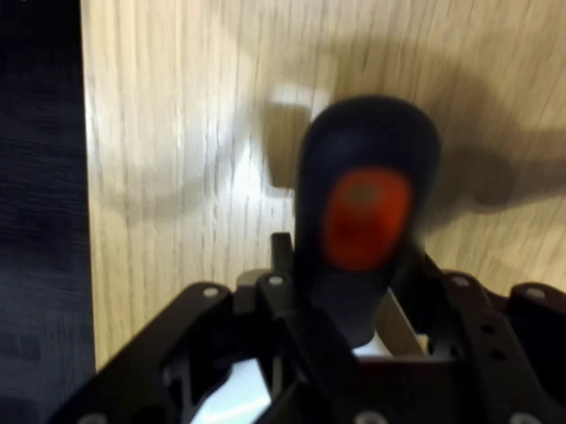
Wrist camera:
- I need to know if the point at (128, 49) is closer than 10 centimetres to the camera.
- No
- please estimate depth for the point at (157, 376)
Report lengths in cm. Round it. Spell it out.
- Nine centimetres
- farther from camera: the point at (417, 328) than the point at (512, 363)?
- Yes
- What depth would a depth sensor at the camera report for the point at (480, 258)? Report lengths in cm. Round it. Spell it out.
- Twenty-one centimetres
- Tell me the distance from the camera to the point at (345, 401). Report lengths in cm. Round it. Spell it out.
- Seven centimetres
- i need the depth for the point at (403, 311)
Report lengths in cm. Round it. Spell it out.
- Fifteen centimetres
